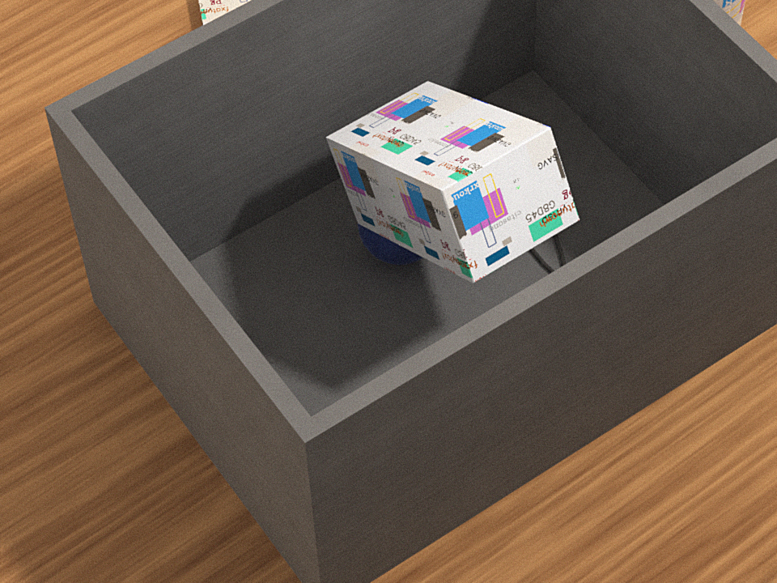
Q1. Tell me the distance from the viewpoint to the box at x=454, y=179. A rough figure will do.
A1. 1.3 metres

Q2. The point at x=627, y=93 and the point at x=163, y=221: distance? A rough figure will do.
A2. 0.3 metres

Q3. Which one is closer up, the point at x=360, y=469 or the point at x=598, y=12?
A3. the point at x=360, y=469

